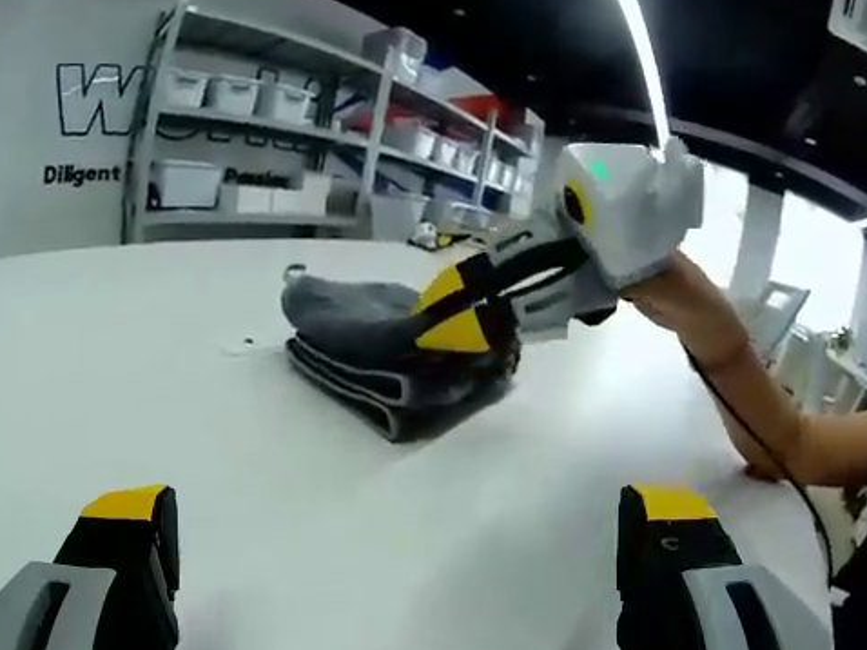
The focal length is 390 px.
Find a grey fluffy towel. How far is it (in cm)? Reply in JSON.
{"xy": [358, 329], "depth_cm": 28.3}
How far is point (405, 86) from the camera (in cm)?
250.4
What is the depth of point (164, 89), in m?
1.468
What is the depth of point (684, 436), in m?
0.317
